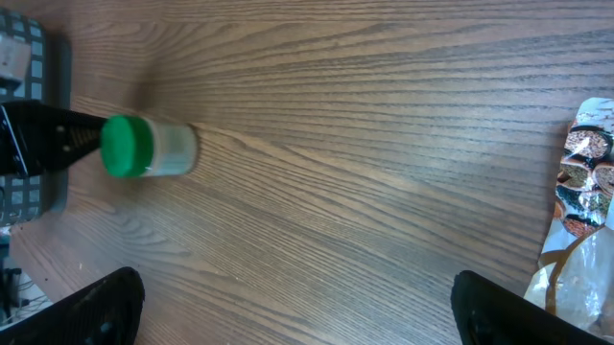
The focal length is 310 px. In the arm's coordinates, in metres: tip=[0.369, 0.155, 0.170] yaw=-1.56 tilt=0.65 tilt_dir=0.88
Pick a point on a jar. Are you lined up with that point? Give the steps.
Jar: pixel (148, 148)
Going straight down, the gripper lands at: (418, 210)
Error right in the picture ≈ -0.263 m
Error up in the picture ≈ 0.054 m
Picture right, in the arm's axes = (cos(yaw), sin(yaw)) = (cos(-1.56), sin(-1.56)) = (0.011, -1.000)
Picture up, in the arm's axes = (-sin(yaw), cos(yaw)) = (1.000, 0.011)
Move = error right × picture right + error up × picture up = -0.263 × (0.011, -1.000) + 0.054 × (1.000, 0.011) = (0.051, 0.264) m
Goal = tip + move = (0.369, 0.155) + (0.051, 0.264) = (0.420, 0.419) m
Length of the move = √(0.051² + 0.264²) = 0.269 m
Lined up (within 0.02 m)? 0.269 ≥ 0.02, so no
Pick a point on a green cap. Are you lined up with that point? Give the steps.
Green cap: pixel (127, 140)
Going straight down, the gripper lands at: (418, 210)
Error right in the picture ≈ -0.270 m
Error up in the picture ≈ 0.061 m
Picture right, in the arm's axes = (cos(yaw), sin(yaw)) = (cos(-1.56), sin(-1.56)) = (0.011, -1.000)
Picture up, in the arm's axes = (-sin(yaw), cos(yaw)) = (1.000, 0.011)
Move = error right × picture right + error up × picture up = -0.270 × (0.011, -1.000) + 0.061 × (1.000, 0.011) = (0.058, 0.271) m
Goal = tip + move = (0.369, 0.155) + (0.058, 0.271) = (0.427, 0.426) m
Length of the move = √(0.058² + 0.271²) = 0.277 m
Lined up (within 0.02 m)? 0.277 ≥ 0.02, so no
